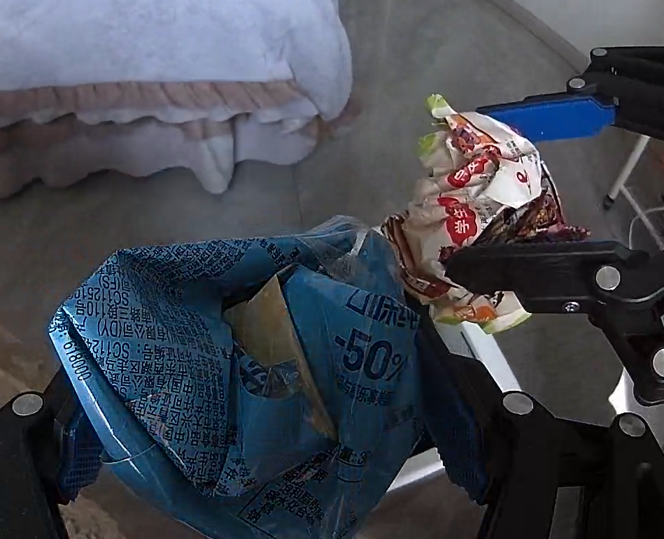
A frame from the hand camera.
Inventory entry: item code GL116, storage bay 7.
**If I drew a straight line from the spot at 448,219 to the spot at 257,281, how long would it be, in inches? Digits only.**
2.5

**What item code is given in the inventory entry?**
GL116

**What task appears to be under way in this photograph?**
Robotic grippers appear to be handling crumpled food wrappers, possibly to clear them away.

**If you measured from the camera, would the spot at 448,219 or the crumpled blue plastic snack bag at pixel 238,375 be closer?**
crumpled blue plastic snack bag at pixel 238,375

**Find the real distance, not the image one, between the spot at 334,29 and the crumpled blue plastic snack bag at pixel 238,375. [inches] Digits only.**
23.6

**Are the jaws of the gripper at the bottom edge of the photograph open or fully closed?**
Partly open

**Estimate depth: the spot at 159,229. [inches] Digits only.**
28.2

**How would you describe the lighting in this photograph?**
The scene is lit by soft, somewhat dim indoor light.

